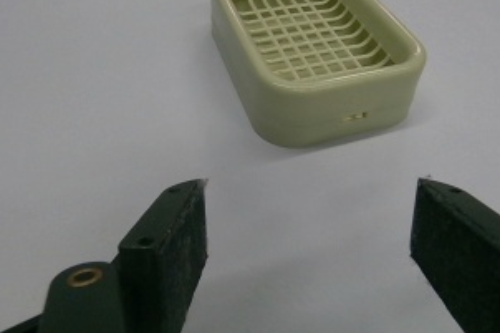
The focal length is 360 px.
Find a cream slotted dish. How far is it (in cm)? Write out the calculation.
Position in the image: (317, 55)
Edge pixels: (225, 66), (424, 66)
Span in pixels = 424 - 225 = 199 px
Actual span ≈ 10.0 cm
Depth = focal length × actual span / span in pixels = 360 × 10.0 / 199 = 18.1 cm
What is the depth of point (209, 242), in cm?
14.2
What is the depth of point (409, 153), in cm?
17.4
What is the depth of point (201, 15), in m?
0.240
